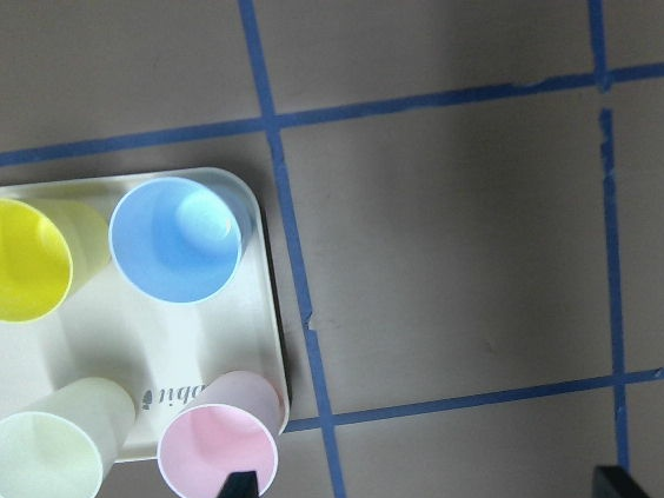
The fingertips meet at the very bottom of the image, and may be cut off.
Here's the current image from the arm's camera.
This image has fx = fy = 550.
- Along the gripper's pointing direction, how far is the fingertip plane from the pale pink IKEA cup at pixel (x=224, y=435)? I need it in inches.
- 10.5 inches
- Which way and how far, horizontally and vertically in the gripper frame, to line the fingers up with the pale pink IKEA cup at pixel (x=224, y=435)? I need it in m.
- Left by 0.139 metres; down by 0.094 metres
